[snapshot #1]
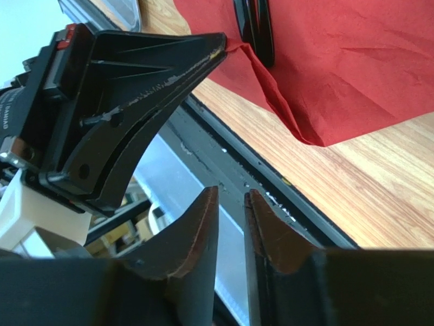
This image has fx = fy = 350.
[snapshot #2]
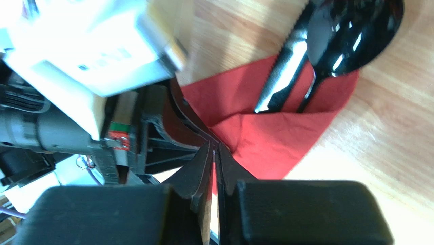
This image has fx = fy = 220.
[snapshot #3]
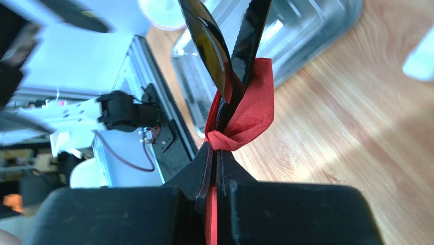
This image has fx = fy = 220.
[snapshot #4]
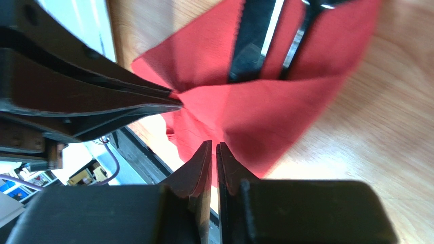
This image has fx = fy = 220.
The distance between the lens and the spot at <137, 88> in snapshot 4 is 143 mm.
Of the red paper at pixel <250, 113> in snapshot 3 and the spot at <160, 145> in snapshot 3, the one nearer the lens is the red paper at pixel <250, 113> in snapshot 3.
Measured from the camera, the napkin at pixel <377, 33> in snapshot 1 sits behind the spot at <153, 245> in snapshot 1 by 65 mm.
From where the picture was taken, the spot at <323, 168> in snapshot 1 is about 241 mm away.
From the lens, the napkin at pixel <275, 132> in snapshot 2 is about 166 mm away.
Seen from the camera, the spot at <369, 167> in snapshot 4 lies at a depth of 104 mm.
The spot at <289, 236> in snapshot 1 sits 90 mm from the camera.
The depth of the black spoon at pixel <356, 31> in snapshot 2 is 109 mm.
